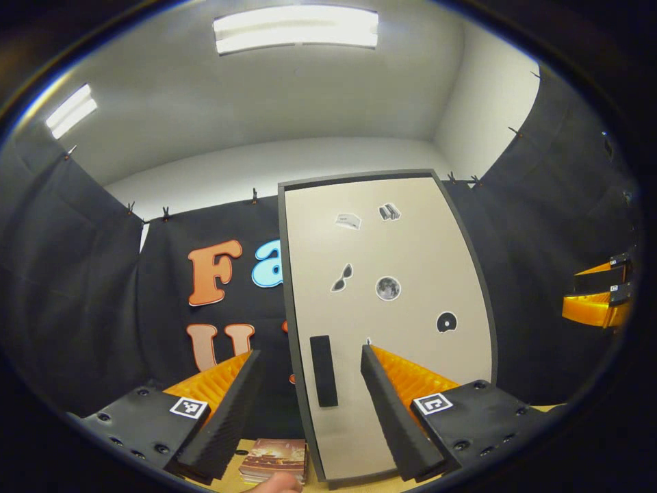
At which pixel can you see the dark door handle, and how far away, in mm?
(323, 371), 293 mm

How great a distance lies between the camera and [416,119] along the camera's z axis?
1.884 metres

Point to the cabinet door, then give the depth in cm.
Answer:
(381, 308), 33.8 cm

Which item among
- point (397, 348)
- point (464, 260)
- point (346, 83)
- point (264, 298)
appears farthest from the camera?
point (346, 83)

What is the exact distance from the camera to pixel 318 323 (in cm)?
33.7

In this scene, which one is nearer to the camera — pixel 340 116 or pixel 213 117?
pixel 213 117

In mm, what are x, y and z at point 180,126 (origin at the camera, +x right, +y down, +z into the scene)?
(-1436, -1382, 1483)

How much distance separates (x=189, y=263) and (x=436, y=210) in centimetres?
97.3

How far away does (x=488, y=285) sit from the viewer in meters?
0.691

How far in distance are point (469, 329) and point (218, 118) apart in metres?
2.393

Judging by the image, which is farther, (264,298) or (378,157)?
(378,157)

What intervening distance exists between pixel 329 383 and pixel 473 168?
7.872 feet

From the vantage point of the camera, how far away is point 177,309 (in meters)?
0.742

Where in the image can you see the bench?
(310, 483)

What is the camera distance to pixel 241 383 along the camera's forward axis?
0.090 m

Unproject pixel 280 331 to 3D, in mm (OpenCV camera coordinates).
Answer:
(-162, 339, 704)

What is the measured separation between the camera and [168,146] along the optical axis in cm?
169.1

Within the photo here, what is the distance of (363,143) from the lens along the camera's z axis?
7.033 ft

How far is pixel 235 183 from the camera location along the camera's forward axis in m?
1.868

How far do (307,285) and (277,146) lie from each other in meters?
2.167
